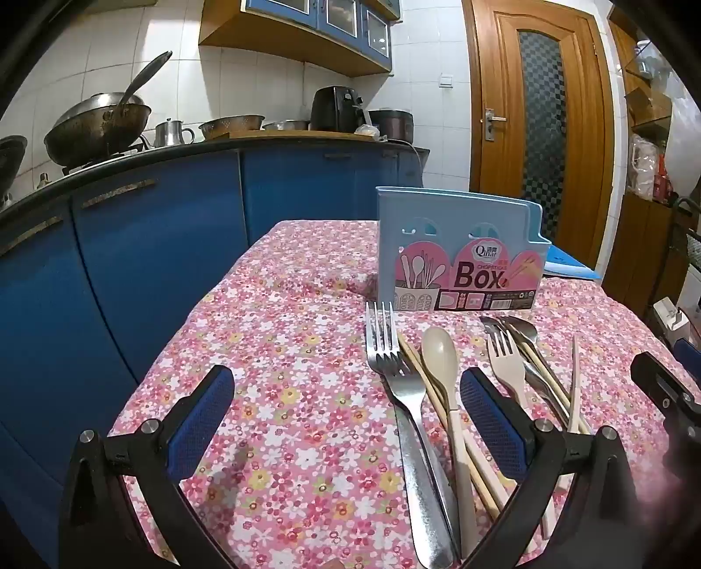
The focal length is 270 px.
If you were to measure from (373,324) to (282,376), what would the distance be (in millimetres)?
93

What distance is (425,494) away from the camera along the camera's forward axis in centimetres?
10.2

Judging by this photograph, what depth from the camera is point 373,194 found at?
3.412ft

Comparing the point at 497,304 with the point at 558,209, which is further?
the point at 558,209

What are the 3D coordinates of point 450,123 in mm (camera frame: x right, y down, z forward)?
(579, -972, 1249)

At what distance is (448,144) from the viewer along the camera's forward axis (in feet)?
4.317

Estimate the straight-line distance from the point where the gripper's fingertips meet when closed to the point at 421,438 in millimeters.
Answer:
63

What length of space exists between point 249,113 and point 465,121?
3.750 ft

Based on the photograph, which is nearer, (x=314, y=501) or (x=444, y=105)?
(x=314, y=501)

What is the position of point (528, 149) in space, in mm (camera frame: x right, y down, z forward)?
(928, -744, 1023)

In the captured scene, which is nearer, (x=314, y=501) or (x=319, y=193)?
(x=314, y=501)

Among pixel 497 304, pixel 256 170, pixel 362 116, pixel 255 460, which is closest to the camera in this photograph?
pixel 255 460

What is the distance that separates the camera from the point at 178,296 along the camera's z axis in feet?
1.580

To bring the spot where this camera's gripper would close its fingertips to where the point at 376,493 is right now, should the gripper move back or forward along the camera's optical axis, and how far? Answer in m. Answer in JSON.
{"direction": "back", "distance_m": 0.026}

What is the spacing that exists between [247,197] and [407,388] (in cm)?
56.3

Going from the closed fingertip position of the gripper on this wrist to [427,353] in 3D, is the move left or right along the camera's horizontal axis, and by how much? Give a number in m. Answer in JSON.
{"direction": "right", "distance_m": 0.056}

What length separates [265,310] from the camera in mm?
252

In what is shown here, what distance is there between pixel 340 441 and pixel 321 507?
41mm

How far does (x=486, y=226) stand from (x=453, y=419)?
166 millimetres

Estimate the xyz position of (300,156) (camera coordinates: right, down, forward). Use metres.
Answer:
(-0.133, -0.371, 0.659)

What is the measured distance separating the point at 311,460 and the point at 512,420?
0.104m

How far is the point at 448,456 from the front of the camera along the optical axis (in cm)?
12.1

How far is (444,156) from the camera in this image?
1.365m

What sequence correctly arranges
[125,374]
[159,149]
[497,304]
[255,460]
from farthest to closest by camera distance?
[125,374]
[159,149]
[497,304]
[255,460]

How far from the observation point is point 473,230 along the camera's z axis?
217 mm

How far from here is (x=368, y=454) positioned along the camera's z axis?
12.6cm

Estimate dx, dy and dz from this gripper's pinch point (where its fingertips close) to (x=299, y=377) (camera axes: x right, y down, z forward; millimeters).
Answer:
(-35, 24, 47)
